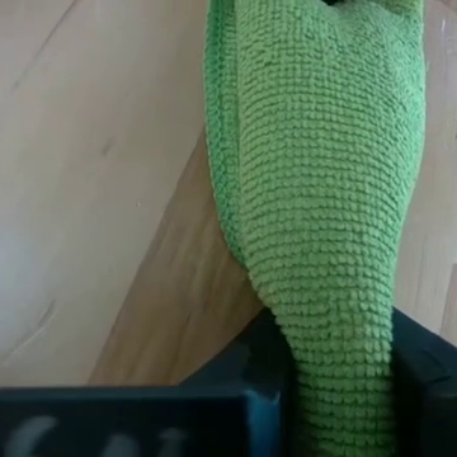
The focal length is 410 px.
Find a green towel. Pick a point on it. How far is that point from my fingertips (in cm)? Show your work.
Where the fingertips would meet: pixel (319, 304), depth ≈ 11.0 cm
Green towel: pixel (316, 64), depth ≈ 9.6 cm
Forward = object depth − fingertip depth = 9.6 − 11.0 = -1.4 cm
Right of the fingertips ≈ -0.2 cm
Down from the fingertips ≈ -5.8 cm
Straight-line distance = √(forward² + right² + down²) = √((-1.4)² + (-0.2)² + (-5.8)²) = 6.0 cm
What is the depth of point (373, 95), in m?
0.10
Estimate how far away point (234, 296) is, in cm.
9.6
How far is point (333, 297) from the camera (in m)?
0.08
